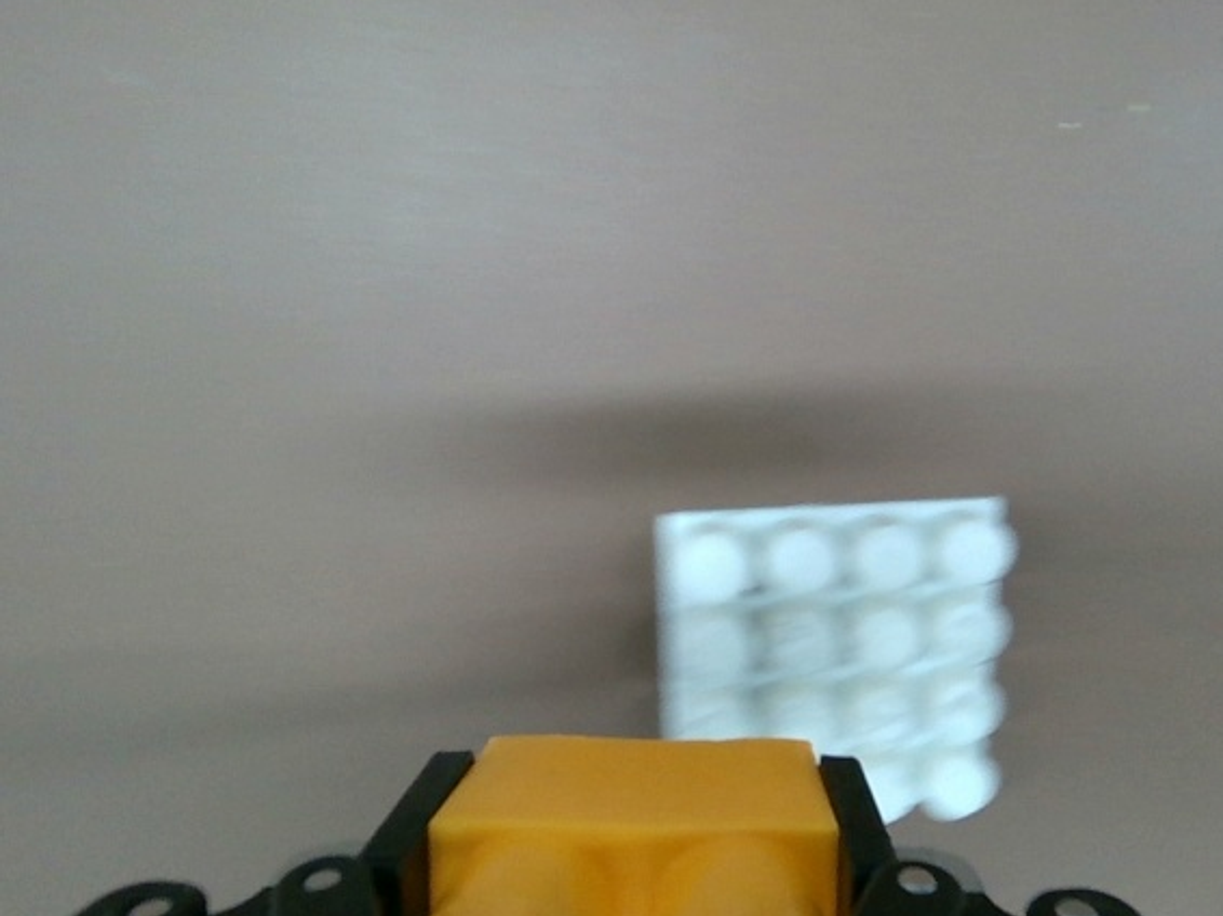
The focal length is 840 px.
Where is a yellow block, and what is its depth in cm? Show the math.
Location: (597, 860)
Opposite edges: (433, 860), (837, 860)
Span in pixels = 837 - 433 = 404 px
Real span ≈ 6.1 cm
Depth = focal length * real span / span in pixels = 840 * 6.1 / 404 = 12.7 cm
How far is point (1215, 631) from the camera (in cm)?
35.0
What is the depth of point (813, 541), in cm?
30.0
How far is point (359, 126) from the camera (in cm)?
26.8
